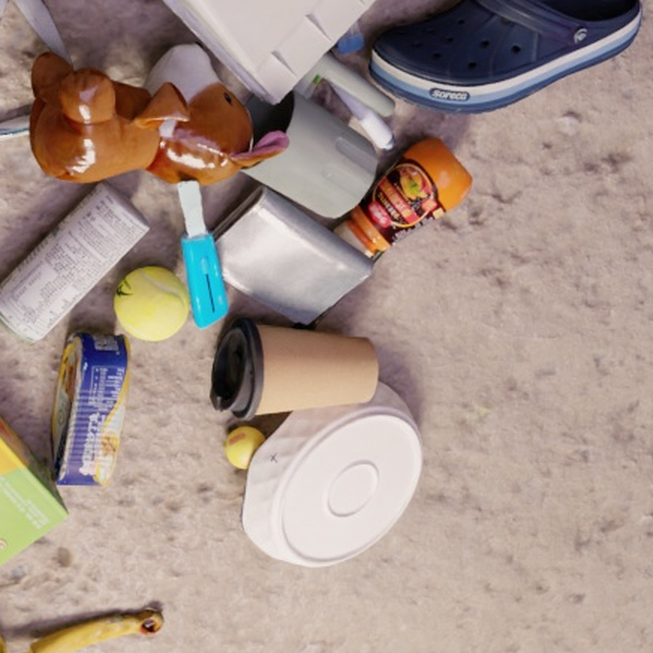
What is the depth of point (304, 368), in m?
1.21
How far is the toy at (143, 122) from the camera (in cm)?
108.8
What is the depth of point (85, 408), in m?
1.20
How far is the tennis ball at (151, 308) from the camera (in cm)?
120.1
